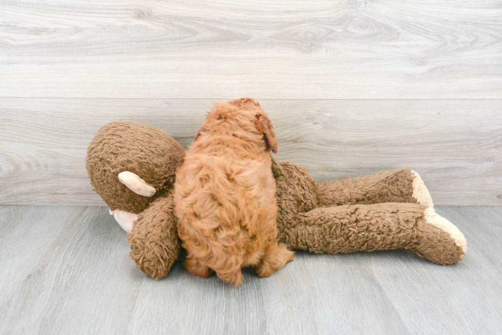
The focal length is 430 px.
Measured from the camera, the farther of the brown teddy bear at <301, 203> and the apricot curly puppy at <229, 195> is the brown teddy bear.
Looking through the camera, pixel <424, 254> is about 0.67 meters away.
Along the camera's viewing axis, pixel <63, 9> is 0.74 meters out.
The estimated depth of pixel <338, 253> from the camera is 0.70 meters.
